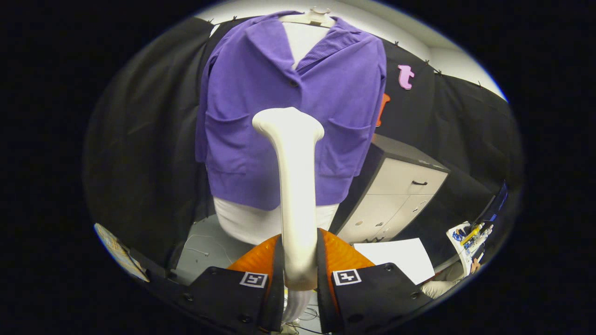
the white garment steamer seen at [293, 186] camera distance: 5 inches
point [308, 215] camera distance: 5 inches
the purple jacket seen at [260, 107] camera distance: 11 inches
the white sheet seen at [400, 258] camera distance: 22 inches
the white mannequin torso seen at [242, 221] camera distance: 15 inches
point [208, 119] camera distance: 10 inches
